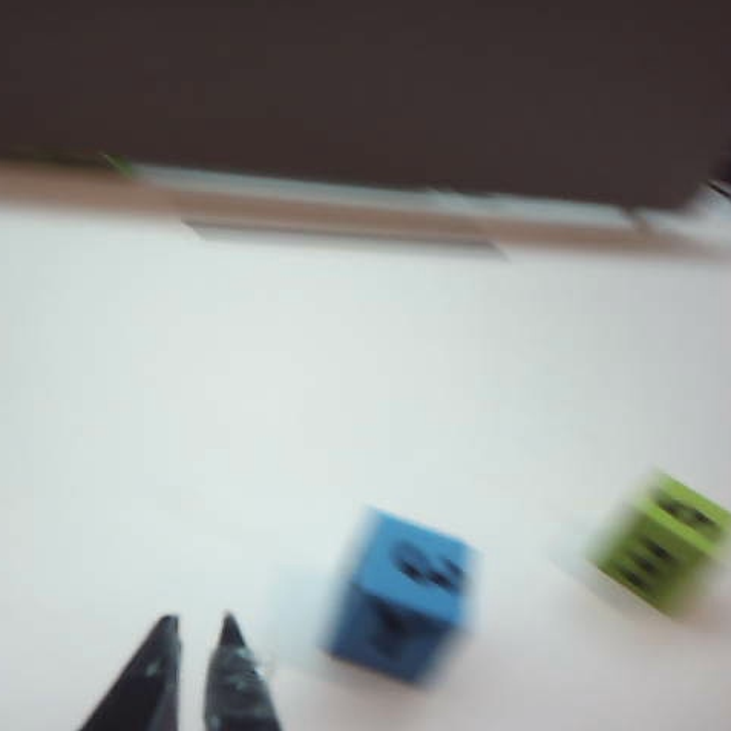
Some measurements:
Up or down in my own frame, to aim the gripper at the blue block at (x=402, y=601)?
down
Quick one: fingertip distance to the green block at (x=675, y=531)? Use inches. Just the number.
14.9
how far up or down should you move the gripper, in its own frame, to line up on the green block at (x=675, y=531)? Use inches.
down: 7.4
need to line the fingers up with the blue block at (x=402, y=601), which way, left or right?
right
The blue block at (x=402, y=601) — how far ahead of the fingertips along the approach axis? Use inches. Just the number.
6.0
